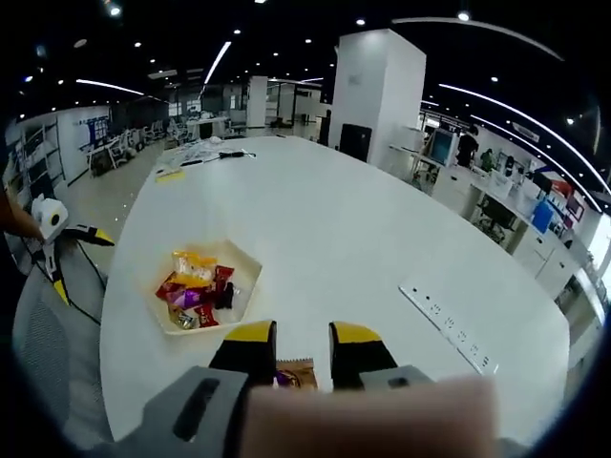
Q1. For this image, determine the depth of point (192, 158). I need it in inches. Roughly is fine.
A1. 36 in

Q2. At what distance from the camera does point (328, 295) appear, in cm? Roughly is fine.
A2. 34 cm

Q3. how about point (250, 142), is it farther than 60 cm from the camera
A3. Yep

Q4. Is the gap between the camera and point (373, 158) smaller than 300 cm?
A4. Yep

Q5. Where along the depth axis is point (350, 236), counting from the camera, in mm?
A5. 486 mm

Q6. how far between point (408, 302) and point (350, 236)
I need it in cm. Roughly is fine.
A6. 22 cm

